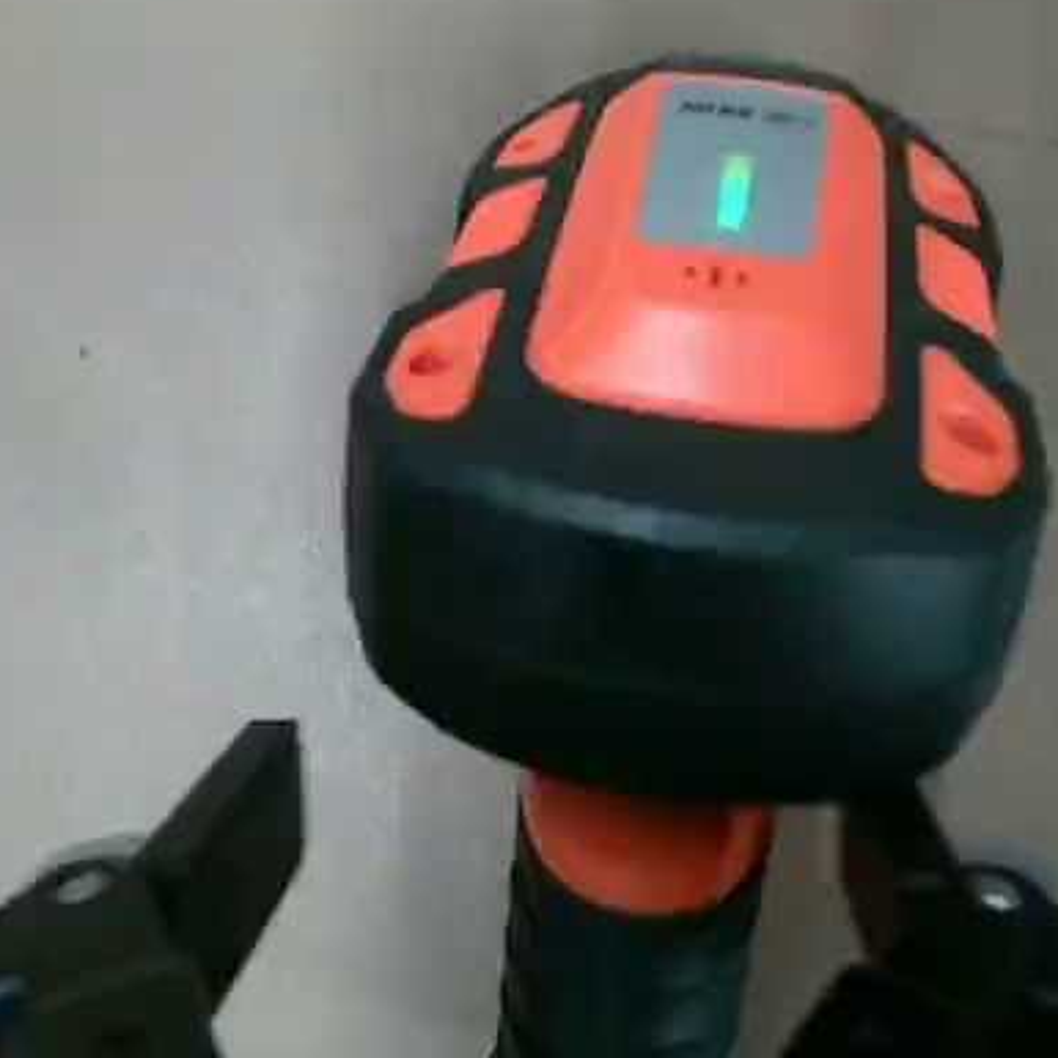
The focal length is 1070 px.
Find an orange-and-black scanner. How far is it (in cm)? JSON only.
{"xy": [699, 460], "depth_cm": 9.1}
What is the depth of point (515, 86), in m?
0.168
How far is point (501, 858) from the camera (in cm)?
19.8
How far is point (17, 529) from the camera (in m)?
0.190
